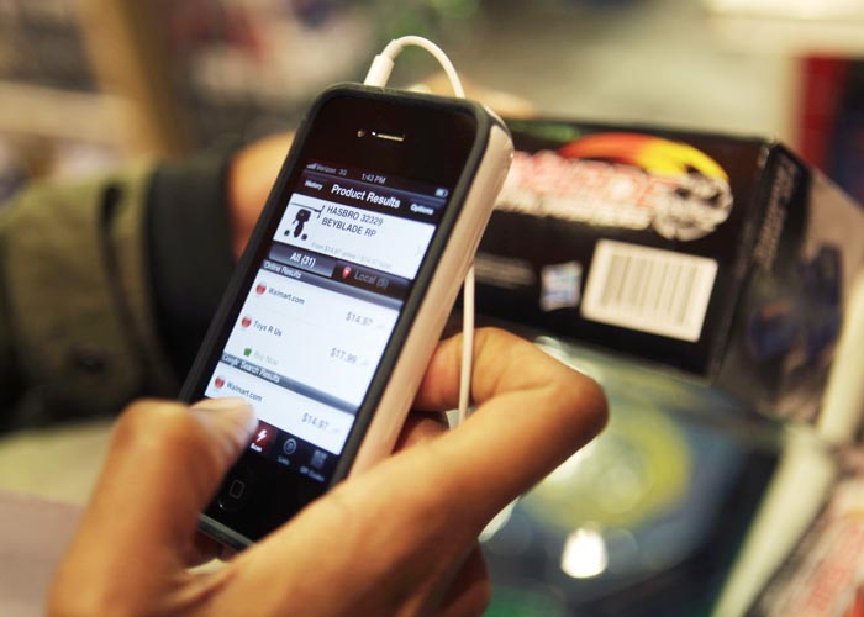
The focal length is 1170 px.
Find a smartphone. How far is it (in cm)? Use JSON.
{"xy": [347, 293], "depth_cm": 27.0}
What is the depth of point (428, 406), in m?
0.268
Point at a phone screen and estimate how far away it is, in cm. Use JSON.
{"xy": [325, 309], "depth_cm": 27.2}
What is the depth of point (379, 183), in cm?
27.7
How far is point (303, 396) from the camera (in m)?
0.269
